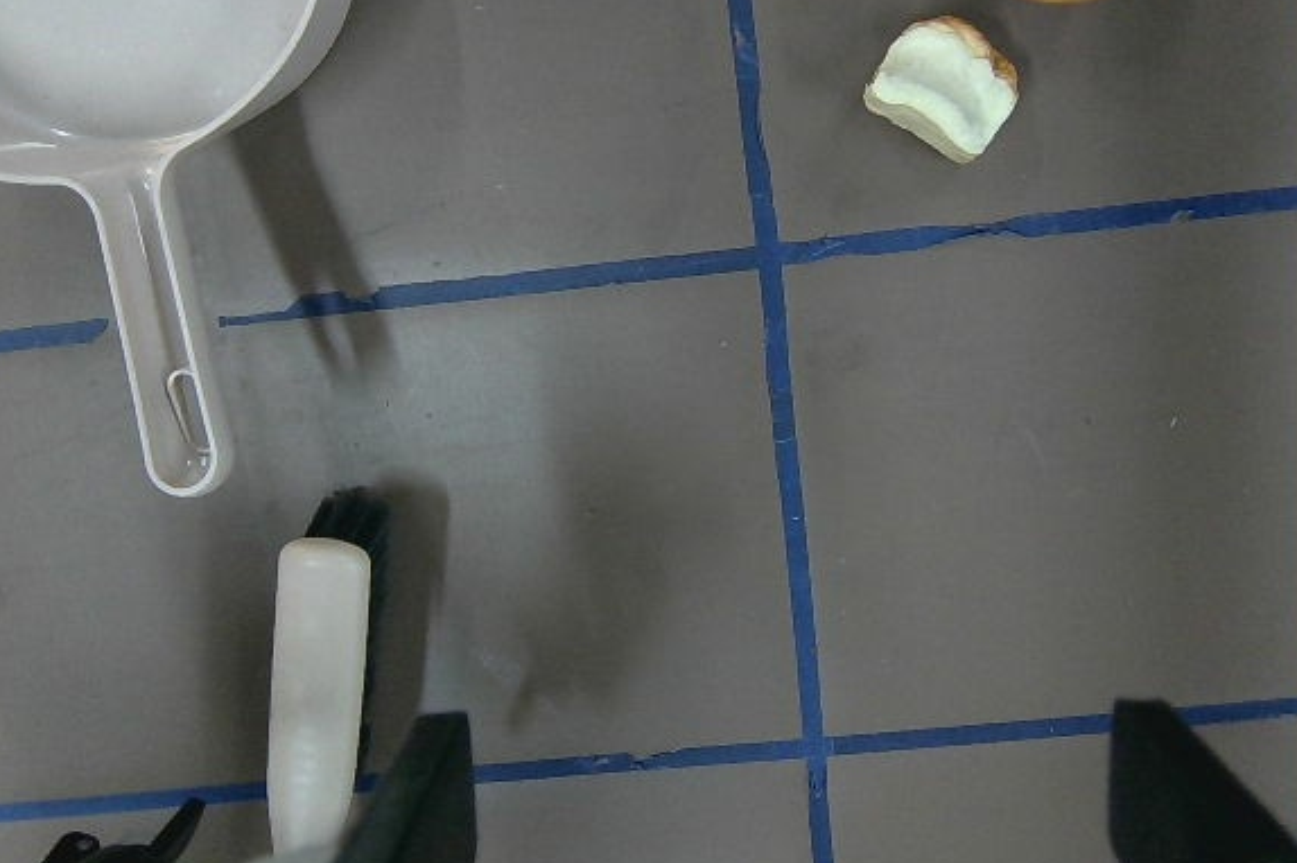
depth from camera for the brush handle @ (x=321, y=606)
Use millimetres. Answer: 439 millimetres.
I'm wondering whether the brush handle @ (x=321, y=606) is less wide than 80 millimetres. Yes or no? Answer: Yes.
